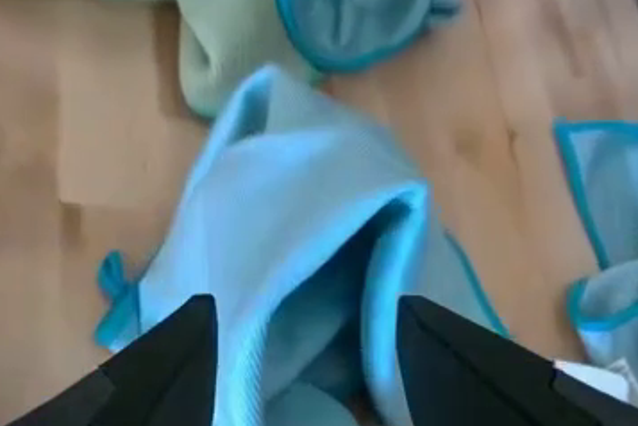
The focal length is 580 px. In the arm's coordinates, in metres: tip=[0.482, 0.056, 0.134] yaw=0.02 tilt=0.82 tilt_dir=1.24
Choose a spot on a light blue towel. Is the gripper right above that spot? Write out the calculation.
Light blue towel: at (288, 278)
Spot straight below the gripper: (163, 399)
Gap right in the image: about 0.015 m
Gap up in the image: about 0.025 m
Image right, in the arm's axes = (cos(yaw), sin(yaw)) = (cos(0.02), sin(0.02)) = (1.000, 0.020)
Image up, in the arm's axes = (-sin(yaw), cos(yaw)) = (-0.020, 1.000)
Move = gap right * image right + gap up * image up = 0.015 * (1.000, 0.020) + 0.025 * (-0.020, 1.000) = (0.014, 0.025) m
Target = tip + move = (0.482, 0.056) + (0.014, 0.025) = (0.496, 0.081) m
Length of the move = sqrt(0.014^2 + 0.025^2) = 0.029 m
Lined up (within 0.02 m)? 0.029 >= 0.02, so no
